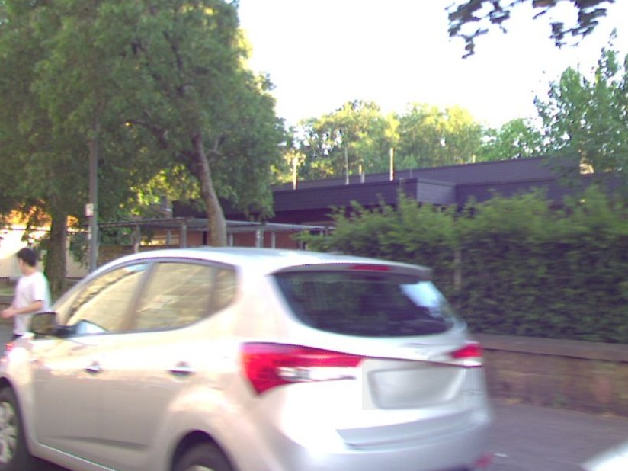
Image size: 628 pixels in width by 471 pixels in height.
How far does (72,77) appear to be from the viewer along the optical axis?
12.9 m

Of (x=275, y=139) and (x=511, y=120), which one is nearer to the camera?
(x=275, y=139)

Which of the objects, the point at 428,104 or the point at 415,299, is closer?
the point at 415,299

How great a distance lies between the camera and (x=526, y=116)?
197 feet

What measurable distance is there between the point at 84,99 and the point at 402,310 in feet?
35.5

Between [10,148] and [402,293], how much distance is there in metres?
14.4

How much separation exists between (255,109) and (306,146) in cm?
124

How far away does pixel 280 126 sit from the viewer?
1753 centimetres

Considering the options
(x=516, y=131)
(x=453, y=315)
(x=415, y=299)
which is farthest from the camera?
(x=516, y=131)

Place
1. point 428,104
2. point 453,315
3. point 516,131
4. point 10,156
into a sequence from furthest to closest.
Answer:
point 428,104
point 516,131
point 10,156
point 453,315

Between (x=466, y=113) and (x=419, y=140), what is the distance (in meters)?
4.95

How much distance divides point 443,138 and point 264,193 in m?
53.6

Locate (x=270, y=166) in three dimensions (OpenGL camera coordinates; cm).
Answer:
(-82, 134, -1556)

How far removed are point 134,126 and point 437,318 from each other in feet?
43.1

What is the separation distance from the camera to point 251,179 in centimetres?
1720

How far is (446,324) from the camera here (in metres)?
4.09

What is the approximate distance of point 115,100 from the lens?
12.4m

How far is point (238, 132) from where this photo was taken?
630 inches

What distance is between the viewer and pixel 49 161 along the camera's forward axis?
15.0 metres

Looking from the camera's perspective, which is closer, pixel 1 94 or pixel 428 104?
pixel 1 94

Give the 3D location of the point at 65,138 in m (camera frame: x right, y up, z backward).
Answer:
(-4.70, 1.82, -15.48)

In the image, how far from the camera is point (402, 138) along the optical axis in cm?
7143

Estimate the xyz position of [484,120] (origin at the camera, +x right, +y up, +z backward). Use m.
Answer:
(15.92, 10.39, -69.29)
